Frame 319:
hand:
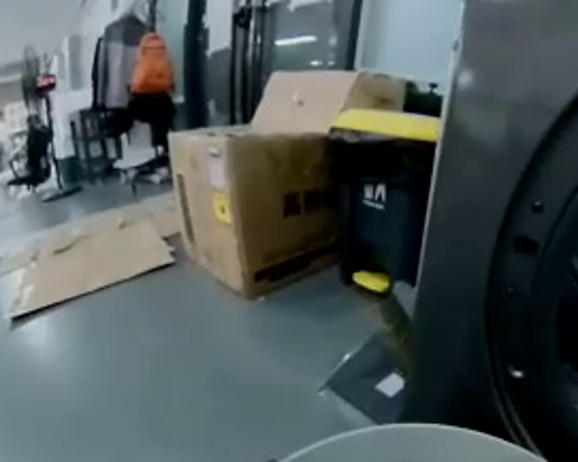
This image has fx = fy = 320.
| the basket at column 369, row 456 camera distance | 9.9 inches |
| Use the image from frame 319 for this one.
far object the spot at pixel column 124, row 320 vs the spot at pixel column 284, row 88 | The spot at pixel column 284, row 88 |
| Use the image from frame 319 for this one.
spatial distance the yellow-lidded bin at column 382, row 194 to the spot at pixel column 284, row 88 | 27.2 inches |
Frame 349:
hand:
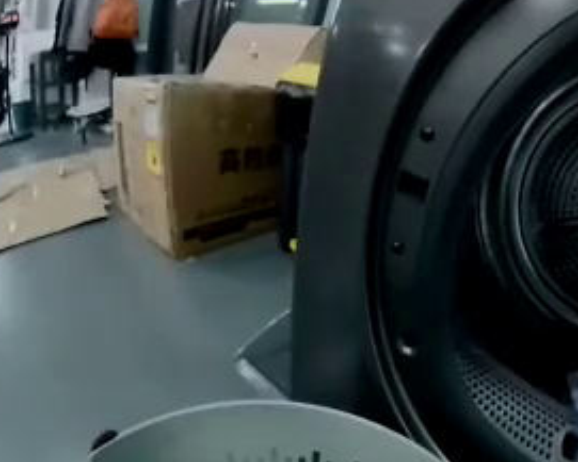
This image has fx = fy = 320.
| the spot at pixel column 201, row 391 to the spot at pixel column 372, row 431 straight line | 18.1 inches |
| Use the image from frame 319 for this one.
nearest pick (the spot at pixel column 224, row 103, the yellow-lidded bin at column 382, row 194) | The yellow-lidded bin at column 382, row 194 |
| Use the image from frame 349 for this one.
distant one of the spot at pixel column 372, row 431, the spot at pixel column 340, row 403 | The spot at pixel column 340, row 403 |
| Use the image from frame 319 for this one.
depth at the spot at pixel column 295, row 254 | 44.3 inches |
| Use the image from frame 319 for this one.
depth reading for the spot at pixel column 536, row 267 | 7.6 inches |
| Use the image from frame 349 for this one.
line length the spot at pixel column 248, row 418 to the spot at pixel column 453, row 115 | 10.1 inches |
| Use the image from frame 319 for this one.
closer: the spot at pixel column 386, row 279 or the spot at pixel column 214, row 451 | The spot at pixel column 214, row 451 |
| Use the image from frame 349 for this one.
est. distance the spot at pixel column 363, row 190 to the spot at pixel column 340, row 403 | 7.7 inches |
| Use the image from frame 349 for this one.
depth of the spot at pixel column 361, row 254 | 8.5 inches |
